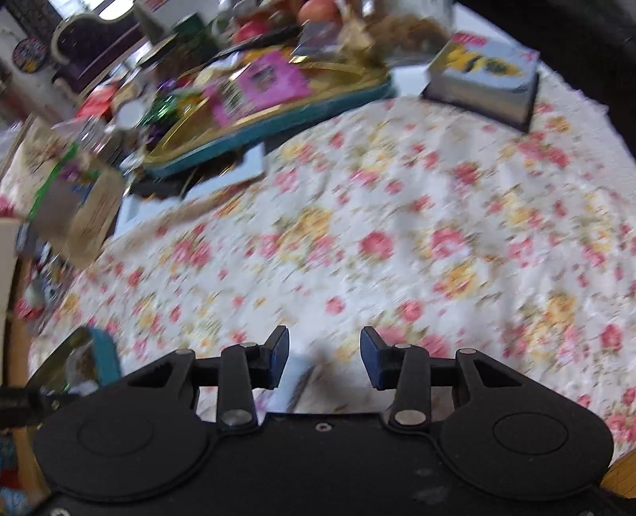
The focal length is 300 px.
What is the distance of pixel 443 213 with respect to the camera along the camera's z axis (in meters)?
0.22

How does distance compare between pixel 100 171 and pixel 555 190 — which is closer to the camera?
pixel 555 190

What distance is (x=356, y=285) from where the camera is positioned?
22.1cm

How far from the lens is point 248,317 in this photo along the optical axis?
239 mm

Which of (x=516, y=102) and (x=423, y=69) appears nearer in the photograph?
(x=516, y=102)

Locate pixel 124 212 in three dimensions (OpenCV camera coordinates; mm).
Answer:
(-276, -67, 334)

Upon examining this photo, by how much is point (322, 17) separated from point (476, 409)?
0.50 m

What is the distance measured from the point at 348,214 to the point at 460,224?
0.303 ft

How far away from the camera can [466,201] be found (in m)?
0.23

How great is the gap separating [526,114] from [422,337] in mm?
244

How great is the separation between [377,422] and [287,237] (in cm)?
21.4

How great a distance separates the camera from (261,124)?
27.3 centimetres

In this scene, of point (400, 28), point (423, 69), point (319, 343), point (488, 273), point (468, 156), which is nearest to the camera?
point (488, 273)

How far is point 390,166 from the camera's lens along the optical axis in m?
0.25

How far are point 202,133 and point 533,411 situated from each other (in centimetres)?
35.4

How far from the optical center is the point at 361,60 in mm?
271

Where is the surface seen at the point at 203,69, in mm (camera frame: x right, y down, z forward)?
(-159, -249, 302)

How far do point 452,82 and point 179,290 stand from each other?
352mm

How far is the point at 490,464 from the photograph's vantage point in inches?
1.51

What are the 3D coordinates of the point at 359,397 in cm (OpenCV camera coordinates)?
(2.3, 9.5, 19.0)

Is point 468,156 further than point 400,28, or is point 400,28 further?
point 400,28

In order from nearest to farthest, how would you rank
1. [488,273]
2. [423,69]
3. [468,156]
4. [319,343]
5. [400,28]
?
[488,273]
[319,343]
[468,156]
[400,28]
[423,69]

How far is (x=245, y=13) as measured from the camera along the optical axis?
42.0 cm
